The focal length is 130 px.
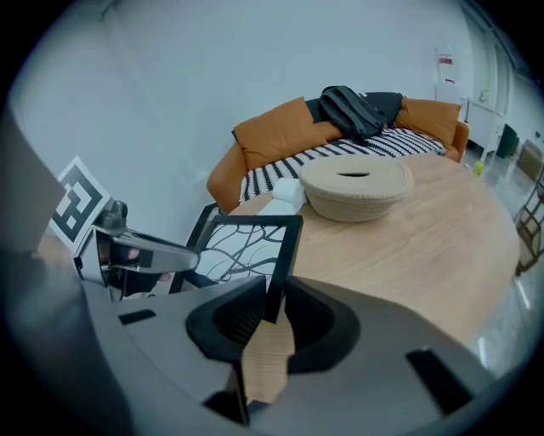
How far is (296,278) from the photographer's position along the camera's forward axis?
0.098 m

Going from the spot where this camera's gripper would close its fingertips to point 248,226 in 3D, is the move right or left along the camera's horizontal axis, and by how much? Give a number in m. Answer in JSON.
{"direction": "left", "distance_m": 0.027}

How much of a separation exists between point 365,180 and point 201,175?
4.422 ft

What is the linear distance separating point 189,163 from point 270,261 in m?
1.346

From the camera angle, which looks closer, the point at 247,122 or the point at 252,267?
the point at 252,267

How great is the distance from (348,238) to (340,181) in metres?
0.113

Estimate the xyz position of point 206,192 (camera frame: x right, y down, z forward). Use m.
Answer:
(-0.726, -0.229, 1.239)

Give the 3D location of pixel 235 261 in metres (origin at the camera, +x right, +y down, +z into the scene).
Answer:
(-0.048, 0.057, 0.143)

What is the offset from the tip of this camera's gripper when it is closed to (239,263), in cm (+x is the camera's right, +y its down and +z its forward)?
(-3.5, 0.4, 3.4)

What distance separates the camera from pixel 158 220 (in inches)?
32.41

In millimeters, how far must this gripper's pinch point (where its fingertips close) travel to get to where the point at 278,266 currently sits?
20

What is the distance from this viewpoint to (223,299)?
0.214 feet

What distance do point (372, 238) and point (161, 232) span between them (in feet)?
4.190

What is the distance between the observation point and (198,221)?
3.935ft

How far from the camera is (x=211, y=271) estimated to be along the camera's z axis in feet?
0.461

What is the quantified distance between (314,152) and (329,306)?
75.1 centimetres

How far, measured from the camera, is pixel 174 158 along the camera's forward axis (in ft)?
3.270

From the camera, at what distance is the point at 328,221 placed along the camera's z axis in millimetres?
270

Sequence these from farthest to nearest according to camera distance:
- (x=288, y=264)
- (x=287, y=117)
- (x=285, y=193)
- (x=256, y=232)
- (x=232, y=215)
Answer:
(x=287, y=117) > (x=285, y=193) > (x=232, y=215) > (x=256, y=232) > (x=288, y=264)

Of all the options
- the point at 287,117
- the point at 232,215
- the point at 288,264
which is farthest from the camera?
the point at 287,117

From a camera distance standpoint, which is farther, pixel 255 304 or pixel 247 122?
pixel 247 122

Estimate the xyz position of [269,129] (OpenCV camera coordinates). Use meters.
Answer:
(-0.031, -0.535, 0.709)

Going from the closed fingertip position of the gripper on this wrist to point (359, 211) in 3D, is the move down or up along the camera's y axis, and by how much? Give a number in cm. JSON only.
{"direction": "up", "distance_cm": 5.8}

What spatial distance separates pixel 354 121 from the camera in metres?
0.593

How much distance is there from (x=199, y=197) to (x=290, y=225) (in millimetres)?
1409

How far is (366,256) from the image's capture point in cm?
19.5

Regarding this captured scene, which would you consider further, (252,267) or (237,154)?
(237,154)
